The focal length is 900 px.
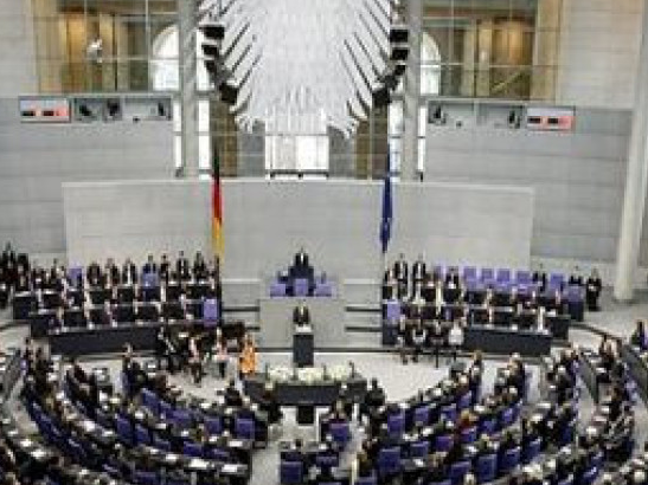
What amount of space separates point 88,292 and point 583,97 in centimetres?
1765

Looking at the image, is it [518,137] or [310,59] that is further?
[518,137]

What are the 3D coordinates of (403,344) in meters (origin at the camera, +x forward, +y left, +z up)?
(25.06, -2.21, -2.86)

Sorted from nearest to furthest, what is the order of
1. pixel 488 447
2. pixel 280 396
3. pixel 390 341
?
pixel 488 447 → pixel 280 396 → pixel 390 341

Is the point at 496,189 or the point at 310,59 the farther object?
the point at 496,189

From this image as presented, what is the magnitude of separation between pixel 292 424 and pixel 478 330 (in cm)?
695

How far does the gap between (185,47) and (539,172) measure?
12.6m

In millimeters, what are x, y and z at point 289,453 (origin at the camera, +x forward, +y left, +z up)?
(17219, 662, -4091)

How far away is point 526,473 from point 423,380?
7.74 metres

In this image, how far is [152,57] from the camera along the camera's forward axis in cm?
3163

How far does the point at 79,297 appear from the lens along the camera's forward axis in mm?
25149

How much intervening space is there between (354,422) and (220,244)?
8280mm

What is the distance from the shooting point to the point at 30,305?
25.9 m

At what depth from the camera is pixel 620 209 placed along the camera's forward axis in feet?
99.7

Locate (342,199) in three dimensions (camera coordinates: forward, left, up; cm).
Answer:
(2943, -61, 139)

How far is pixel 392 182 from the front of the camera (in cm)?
2978

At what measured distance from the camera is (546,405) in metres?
19.9

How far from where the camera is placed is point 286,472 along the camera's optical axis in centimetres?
1723

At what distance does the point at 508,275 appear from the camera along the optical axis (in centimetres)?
2793

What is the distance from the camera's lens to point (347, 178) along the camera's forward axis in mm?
32753

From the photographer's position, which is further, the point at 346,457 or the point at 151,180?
the point at 151,180

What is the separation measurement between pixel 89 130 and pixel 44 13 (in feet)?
14.5

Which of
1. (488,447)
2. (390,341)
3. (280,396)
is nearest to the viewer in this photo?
(488,447)
